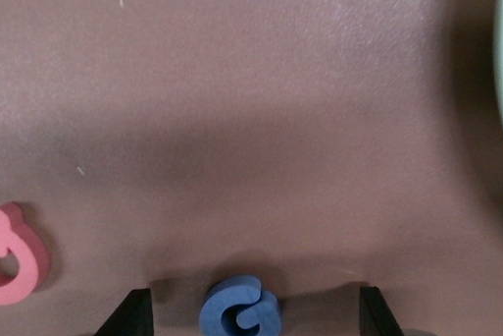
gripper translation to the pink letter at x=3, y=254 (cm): 9.2 left, 2.7 up, 2.1 back
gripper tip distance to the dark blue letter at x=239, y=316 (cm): 2.0
